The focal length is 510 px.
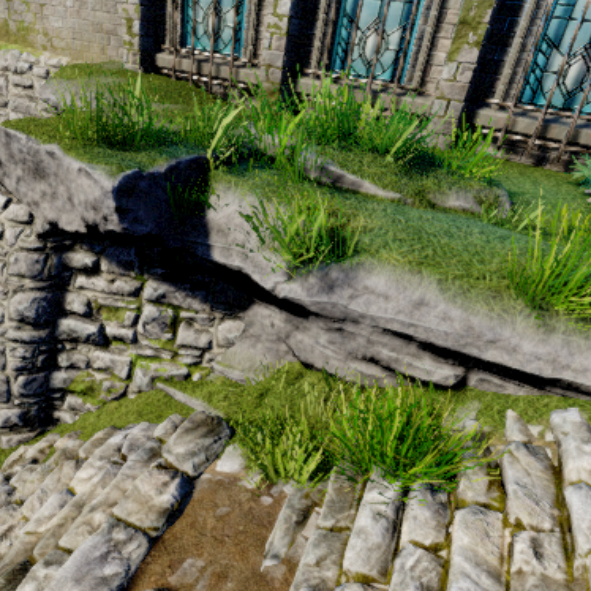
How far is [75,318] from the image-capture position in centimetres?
631

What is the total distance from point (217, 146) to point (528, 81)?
5.04 m

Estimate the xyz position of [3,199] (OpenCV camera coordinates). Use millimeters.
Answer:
(-3485, -1112, 5847)

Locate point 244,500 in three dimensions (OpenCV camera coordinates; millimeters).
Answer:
(-477, 1878, 4394)

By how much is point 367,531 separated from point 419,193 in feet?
12.4

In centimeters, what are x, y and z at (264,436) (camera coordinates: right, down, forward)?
(-33, 148, 506)

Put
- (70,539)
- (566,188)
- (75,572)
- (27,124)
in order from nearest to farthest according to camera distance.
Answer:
(75,572) < (70,539) < (27,124) < (566,188)

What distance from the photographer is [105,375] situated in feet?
21.4

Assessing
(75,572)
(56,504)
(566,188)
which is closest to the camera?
(75,572)

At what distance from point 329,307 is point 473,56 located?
5.08 meters

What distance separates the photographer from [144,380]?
6429mm

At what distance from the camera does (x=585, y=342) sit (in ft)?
14.1

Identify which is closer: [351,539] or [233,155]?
[351,539]

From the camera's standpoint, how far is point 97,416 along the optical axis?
6.54m

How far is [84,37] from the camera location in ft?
35.4

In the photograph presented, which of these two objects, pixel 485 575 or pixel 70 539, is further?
pixel 70 539

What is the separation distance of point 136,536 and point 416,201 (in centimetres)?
446

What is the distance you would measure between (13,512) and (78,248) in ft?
10.3

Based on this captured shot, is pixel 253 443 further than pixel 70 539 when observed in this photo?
Yes

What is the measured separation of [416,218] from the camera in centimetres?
534

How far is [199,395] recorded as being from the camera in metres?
6.14

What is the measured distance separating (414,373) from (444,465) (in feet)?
3.26

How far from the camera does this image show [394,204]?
5.71 metres
